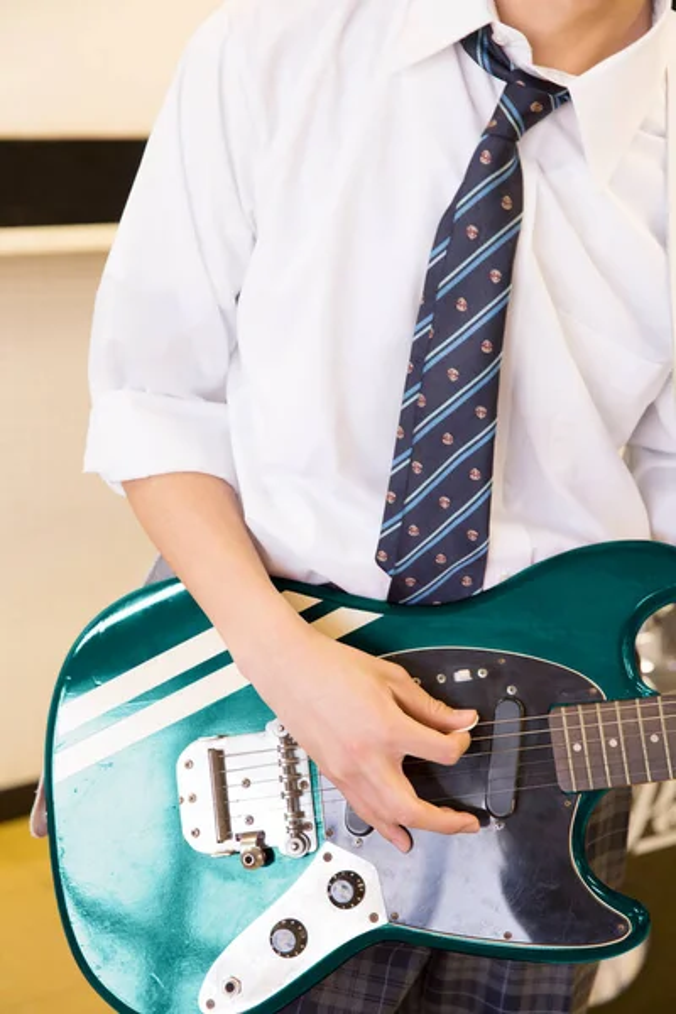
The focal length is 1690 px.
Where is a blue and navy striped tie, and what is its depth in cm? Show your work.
Location: (458, 357)
Endpoints: (418, 600), (504, 53)
Span in the image = √((504 - 418)² + (600 - 53)²) = 554 px
Actual span ≈ 36.8 cm
Depth = focal length × actual span / span in the image = 1690 × 36.8 / 554 = 112.3 cm
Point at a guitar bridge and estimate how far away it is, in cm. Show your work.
Location: (247, 796)
Endpoints: (176, 766), (315, 823)
Span in the image = √((315 - 176)² + (823 - 766)²) = 150 px
Actual span ≈ 10.5 cm
Depth = focal length × actual span / span in the image = 1690 × 10.5 / 150 = 118.3 cm
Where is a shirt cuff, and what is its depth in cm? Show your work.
Location: (158, 436)
Endpoints: (88, 435), (230, 441)
Span in the image = √((230 - 88)² + (441 - 435)²) = 142 px
Actual span ≈ 9.8 cm
Depth = focal length × actual span / span in the image = 1690 × 9.8 / 142 = 116.6 cm
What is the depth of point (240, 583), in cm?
113.5
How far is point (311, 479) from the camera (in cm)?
115.0
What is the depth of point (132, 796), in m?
1.20
